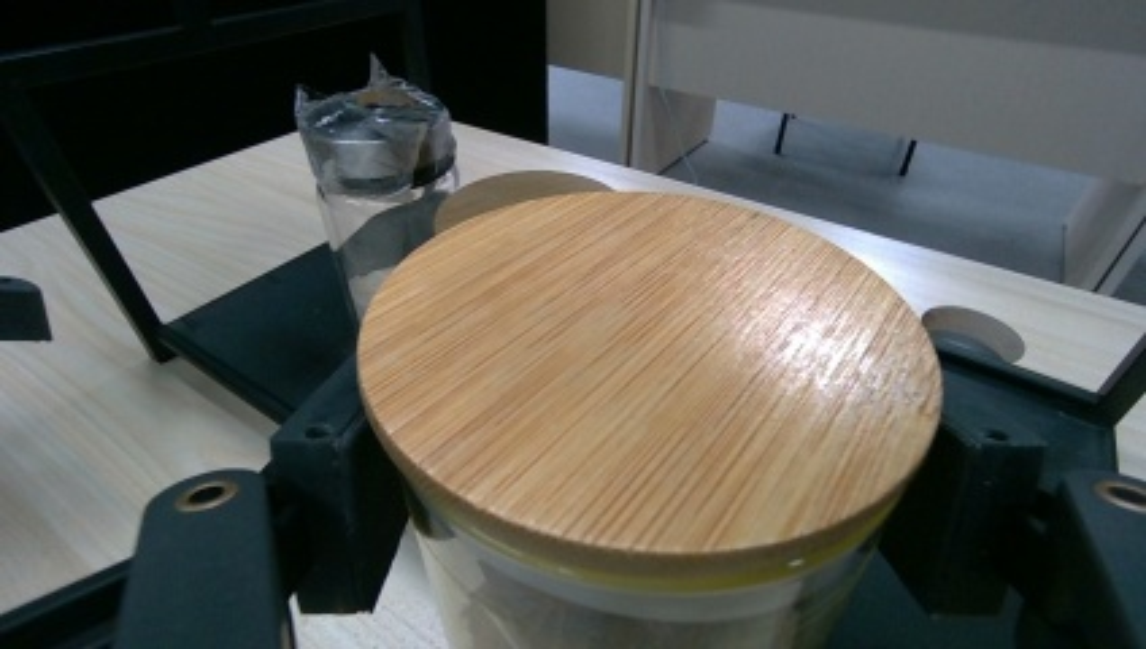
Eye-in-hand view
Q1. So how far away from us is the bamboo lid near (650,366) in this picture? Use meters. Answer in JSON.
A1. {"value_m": 0.057}

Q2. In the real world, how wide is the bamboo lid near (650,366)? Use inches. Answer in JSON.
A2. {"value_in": 2.1}

